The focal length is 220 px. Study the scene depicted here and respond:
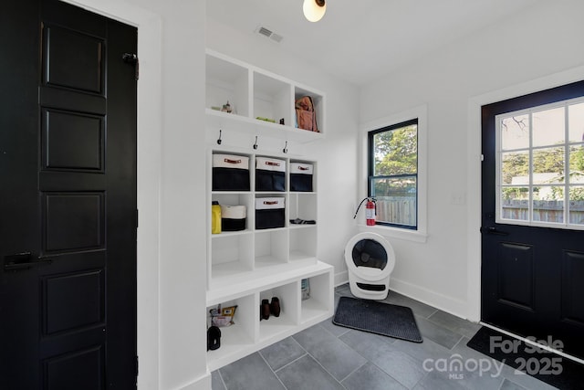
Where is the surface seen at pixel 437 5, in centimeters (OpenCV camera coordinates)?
(122, -158, 183)

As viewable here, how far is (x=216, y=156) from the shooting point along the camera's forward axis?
1771mm

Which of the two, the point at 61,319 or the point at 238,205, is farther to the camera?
the point at 238,205

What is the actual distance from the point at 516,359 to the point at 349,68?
3193mm

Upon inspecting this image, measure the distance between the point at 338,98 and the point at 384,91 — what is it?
0.61 meters

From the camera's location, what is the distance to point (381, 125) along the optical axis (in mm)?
2926

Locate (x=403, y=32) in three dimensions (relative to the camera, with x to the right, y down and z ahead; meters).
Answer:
(1.10, -1.60, 2.15)

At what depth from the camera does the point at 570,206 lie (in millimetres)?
1671

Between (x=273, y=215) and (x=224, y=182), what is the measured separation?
54 centimetres

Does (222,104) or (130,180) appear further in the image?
(222,104)

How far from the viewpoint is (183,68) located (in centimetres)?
126

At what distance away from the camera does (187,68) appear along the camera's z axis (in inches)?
50.3

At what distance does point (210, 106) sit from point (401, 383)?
8.48 feet

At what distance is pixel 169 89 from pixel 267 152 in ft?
2.93

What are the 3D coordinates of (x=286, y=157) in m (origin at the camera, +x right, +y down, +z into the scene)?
(-0.05, -0.36, 2.11)

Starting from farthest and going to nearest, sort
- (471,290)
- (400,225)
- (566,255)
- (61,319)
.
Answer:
(400,225) > (471,290) > (566,255) > (61,319)

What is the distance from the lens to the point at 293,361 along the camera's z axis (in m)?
1.61

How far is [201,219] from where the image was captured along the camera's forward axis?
4.35ft

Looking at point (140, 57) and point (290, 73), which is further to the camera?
point (290, 73)

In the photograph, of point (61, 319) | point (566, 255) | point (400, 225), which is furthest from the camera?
point (400, 225)

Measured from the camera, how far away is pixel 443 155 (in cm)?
235

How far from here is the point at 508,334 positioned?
74.4 inches

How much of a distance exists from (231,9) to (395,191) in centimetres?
266
